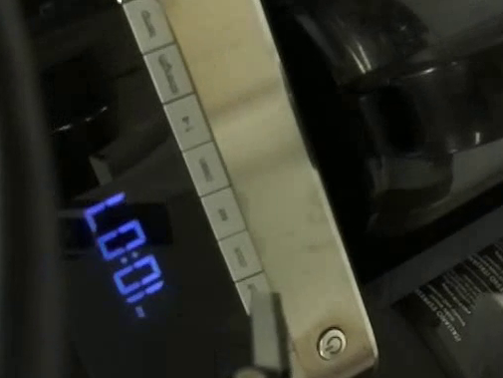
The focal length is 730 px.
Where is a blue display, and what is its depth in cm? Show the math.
Pixel: (120, 237)
Endpoints: (104, 200), (146, 296)
Apparent size = sqrt((146 - 104)^2 + (296 - 200)^2) = 105 px
Actual size ≈ 3.5 cm
Distance from the camera = focal length * actual size / apparent size = 730 * 3.5 / 105 = 24.3 cm
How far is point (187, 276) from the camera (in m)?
0.249
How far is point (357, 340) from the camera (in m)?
0.284
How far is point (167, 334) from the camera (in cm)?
25.0
